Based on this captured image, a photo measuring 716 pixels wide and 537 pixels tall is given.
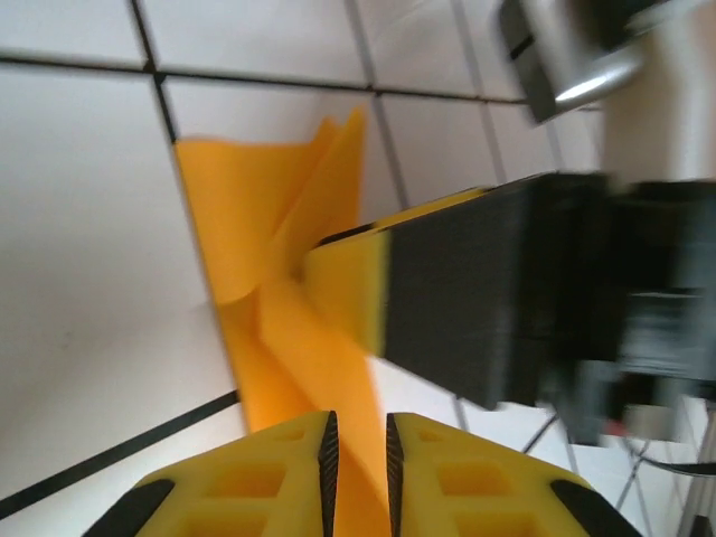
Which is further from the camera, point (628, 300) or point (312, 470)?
point (628, 300)

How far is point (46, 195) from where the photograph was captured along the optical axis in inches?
4.24

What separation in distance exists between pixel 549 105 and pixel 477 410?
0.144 m

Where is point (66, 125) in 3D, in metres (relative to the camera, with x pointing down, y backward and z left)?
(-0.037, -0.113, 0.075)

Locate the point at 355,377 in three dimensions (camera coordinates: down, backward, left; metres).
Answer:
(0.039, -0.162, 0.000)

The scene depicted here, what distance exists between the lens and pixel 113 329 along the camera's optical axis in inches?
4.47

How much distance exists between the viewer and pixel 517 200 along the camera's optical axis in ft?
0.343

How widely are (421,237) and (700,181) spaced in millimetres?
61

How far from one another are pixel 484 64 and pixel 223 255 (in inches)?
8.91

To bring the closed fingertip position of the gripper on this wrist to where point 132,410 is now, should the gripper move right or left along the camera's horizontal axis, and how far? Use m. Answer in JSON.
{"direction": "left", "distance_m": 0.059}

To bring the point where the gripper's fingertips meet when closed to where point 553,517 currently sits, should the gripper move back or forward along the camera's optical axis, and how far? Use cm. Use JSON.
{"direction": "back", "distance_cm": 3.8}

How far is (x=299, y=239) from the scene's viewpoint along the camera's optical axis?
157 mm

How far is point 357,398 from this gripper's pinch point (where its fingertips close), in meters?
0.068

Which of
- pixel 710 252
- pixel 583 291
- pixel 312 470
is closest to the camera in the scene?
pixel 312 470

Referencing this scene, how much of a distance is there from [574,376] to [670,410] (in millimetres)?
21

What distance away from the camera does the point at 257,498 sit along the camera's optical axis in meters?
0.060

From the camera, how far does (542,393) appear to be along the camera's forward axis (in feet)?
0.392

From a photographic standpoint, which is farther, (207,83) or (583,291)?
(207,83)

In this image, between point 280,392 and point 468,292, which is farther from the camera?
point 280,392

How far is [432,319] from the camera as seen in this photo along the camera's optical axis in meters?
0.115

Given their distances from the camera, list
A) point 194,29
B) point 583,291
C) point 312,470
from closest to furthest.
point 312,470
point 583,291
point 194,29

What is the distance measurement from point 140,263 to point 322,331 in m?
0.063

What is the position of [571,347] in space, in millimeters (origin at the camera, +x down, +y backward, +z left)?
(20, -114, -56)

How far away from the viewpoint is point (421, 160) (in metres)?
0.216

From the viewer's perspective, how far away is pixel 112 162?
119 mm

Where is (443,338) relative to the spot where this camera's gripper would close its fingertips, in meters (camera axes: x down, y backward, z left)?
(-0.017, -0.022, -0.021)
